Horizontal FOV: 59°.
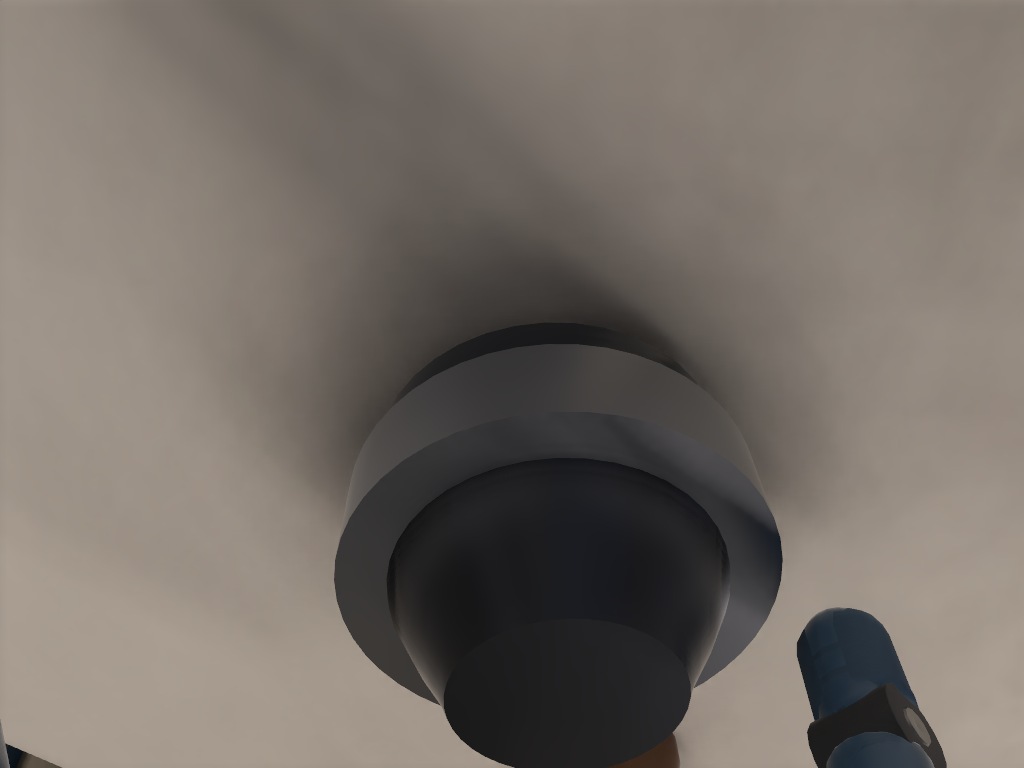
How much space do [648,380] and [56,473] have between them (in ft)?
0.541

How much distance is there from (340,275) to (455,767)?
0.204m

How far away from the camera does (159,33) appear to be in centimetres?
18.4

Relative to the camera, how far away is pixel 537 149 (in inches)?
7.85

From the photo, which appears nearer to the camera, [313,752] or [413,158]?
[413,158]

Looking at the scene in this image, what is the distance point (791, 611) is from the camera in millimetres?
287

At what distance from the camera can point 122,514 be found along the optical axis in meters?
0.258

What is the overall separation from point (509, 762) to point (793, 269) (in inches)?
5.20

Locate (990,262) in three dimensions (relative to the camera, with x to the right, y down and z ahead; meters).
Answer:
(0.115, -0.029, 0.217)

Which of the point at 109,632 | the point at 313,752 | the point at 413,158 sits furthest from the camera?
the point at 313,752

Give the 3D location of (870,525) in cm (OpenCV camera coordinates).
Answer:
(10.5, 4.2, 26.6)

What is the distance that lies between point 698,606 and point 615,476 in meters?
0.033

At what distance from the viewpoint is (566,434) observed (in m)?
0.189

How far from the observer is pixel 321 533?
0.264 metres

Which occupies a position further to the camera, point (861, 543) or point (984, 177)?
point (861, 543)

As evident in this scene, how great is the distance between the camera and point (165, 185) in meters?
0.202

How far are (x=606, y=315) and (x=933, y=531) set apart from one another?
0.414 feet

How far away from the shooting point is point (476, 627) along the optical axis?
0.181m

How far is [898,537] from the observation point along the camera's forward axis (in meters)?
0.269

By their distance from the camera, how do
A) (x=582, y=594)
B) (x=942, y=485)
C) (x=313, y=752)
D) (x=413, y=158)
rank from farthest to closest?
1. (x=313, y=752)
2. (x=942, y=485)
3. (x=413, y=158)
4. (x=582, y=594)

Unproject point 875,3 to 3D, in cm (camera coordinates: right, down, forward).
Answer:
(7.4, -7.7, 18.3)

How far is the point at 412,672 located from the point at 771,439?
11.4 centimetres

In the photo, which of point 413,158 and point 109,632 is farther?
point 109,632
